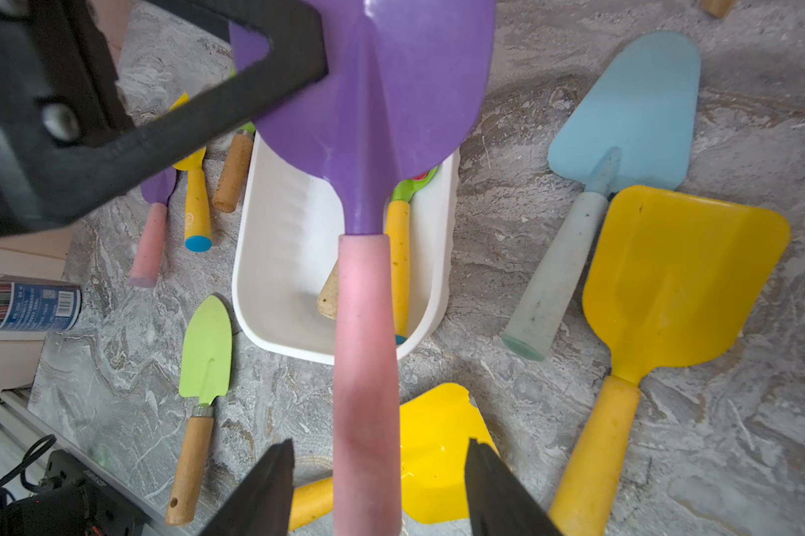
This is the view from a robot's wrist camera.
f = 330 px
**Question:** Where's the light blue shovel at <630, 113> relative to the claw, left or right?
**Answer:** Should be right.

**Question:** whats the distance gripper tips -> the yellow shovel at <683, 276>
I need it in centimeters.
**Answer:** Looks like 19.4 centimeters.

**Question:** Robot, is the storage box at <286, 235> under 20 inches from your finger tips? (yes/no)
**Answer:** Yes

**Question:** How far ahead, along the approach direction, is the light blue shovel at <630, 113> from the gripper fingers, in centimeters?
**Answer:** Around 16.6 centimeters to go.

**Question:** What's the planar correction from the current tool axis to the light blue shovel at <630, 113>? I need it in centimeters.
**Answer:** You'd move 15.4 centimeters to the right and 7.8 centimeters up.

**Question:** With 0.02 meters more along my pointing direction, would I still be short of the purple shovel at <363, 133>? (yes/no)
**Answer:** Yes

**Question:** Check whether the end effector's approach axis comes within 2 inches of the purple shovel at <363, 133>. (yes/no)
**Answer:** No

